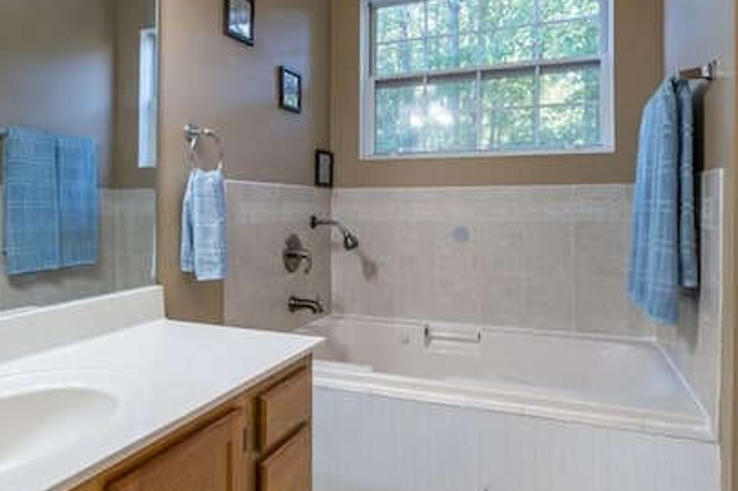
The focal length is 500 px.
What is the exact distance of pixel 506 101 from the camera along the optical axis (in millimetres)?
2632

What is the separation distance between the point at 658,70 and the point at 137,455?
2546mm

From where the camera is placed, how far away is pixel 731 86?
51.4 inches

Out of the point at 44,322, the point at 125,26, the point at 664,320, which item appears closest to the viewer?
the point at 44,322

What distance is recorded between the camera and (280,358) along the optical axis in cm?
116

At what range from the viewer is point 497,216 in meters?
2.59

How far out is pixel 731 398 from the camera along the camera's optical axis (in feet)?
4.48

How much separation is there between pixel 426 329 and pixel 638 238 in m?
1.13

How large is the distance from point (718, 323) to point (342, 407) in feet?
3.89

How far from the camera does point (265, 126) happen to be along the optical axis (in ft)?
7.12

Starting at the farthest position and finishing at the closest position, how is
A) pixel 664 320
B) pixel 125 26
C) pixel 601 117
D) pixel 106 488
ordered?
1. pixel 601 117
2. pixel 664 320
3. pixel 125 26
4. pixel 106 488

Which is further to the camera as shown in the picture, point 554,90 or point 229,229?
point 554,90

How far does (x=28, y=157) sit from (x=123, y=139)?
33 cm

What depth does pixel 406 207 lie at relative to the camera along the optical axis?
275 cm

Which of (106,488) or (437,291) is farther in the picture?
(437,291)

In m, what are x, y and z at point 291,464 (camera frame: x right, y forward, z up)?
(-0.19, 1.20, -0.51)

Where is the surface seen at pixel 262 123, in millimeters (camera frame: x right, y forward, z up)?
(-477, 2139, 547)

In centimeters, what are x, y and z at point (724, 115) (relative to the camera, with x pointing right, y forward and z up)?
(97, 139, 36)

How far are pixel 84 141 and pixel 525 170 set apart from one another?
1.99m

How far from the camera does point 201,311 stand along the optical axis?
179 cm

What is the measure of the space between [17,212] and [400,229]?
6.23 ft

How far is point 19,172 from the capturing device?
1172mm

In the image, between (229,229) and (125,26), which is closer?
(125,26)
